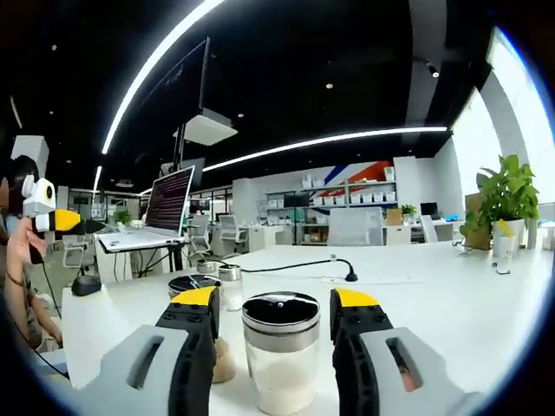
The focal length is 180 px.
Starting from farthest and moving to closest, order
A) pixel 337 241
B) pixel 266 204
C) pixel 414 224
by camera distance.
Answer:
1. pixel 266 204
2. pixel 414 224
3. pixel 337 241

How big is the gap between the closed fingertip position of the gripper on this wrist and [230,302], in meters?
0.25

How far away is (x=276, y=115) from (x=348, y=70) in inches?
64.79

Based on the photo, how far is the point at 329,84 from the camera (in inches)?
73.85

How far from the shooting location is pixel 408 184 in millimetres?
3907

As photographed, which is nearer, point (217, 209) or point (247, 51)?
point (247, 51)

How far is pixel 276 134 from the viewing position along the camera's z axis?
3888mm

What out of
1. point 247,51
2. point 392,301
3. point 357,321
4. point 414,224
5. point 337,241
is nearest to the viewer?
point 357,321

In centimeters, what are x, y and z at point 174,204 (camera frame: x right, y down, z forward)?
(-34.9, -1.0, 56.4)

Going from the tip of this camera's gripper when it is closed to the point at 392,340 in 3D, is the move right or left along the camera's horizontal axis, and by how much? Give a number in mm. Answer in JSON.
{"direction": "right", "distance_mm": 32}

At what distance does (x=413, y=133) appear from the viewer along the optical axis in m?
3.19

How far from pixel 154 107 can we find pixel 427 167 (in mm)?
5650

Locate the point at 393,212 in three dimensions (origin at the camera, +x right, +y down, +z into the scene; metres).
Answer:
(1.824, 0.088, 2.427)

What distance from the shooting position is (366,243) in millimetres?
1258

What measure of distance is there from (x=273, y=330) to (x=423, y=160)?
5650mm

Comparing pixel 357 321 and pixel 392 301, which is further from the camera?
pixel 392 301

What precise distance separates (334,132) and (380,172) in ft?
6.07

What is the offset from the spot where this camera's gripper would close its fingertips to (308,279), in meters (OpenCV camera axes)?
(0.083, 0.156, 0.372)

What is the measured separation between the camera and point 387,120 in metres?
2.95

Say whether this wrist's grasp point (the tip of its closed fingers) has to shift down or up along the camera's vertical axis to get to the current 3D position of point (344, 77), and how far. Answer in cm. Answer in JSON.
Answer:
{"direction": "up", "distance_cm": 190.7}

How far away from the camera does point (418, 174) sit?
379.3 centimetres

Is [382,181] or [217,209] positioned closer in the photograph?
[382,181]

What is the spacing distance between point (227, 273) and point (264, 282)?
0.20 m

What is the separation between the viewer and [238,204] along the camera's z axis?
5437mm

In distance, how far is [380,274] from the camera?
0.46 m

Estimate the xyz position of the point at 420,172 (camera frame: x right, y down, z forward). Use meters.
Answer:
(3.921, -0.955, 3.769)

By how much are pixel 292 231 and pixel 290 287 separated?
4.06 meters
